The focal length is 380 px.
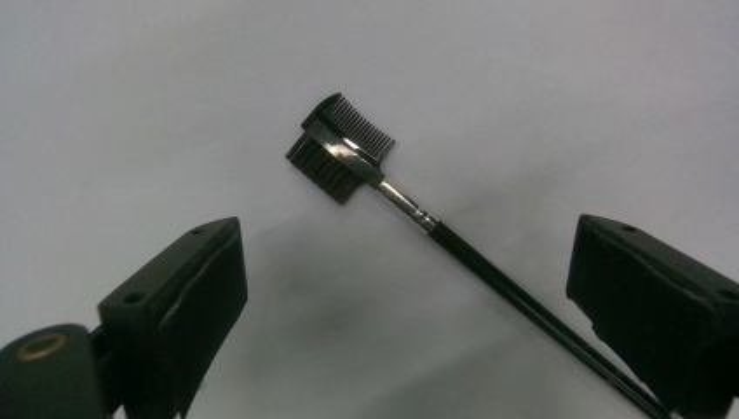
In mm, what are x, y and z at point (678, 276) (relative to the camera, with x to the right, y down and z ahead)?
(53, 11, 64)

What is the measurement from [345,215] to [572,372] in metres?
0.087

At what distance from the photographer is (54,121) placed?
0.385 feet

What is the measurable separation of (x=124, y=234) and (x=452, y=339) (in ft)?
0.355

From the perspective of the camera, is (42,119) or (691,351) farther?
(42,119)

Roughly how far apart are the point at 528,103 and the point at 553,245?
1.76 inches

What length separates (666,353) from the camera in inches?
2.62

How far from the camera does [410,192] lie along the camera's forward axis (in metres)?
0.118

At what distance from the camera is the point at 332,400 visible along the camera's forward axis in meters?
0.119

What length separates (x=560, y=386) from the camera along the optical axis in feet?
0.392

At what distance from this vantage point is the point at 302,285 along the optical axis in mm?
118

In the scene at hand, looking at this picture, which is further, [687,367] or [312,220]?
[312,220]

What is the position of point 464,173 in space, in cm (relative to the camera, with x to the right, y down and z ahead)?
(2.9, -1.1, 11.8)

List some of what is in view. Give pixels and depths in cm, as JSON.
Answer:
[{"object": "black brow comb", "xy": [342, 151], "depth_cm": 11.2}]

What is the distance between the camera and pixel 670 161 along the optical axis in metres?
0.118

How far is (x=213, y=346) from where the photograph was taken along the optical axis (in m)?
0.077

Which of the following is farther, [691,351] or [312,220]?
[312,220]

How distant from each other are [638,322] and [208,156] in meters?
0.118
